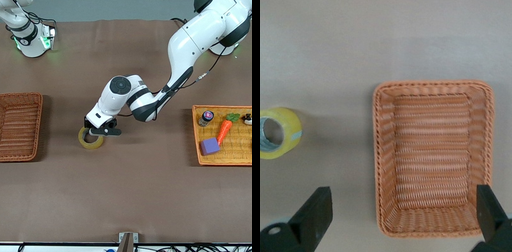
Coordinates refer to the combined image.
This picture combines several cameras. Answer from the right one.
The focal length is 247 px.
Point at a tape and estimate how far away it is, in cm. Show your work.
Pixel: (285, 125)
Edge pixels: (266, 109), (276, 157)
Apparent span = sqrt((276 - 266)**2 + (157 - 109)**2) = 49 px
True span ~ 10.4 cm
Depth = focal length * true span / apparent span = 247 * 10.4 / 49 = 52.4 cm
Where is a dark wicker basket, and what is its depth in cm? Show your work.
Pixel: (380, 156)
Edge pixels: (433, 81), (435, 237)
Apparent span = sqrt((435 - 433)**2 + (237 - 81)**2) = 156 px
True span ~ 33.6 cm
Depth = focal length * true span / apparent span = 247 * 33.6 / 156 = 53.2 cm
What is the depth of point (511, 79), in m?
0.551
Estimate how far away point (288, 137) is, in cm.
52.4
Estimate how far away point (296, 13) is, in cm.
54.0
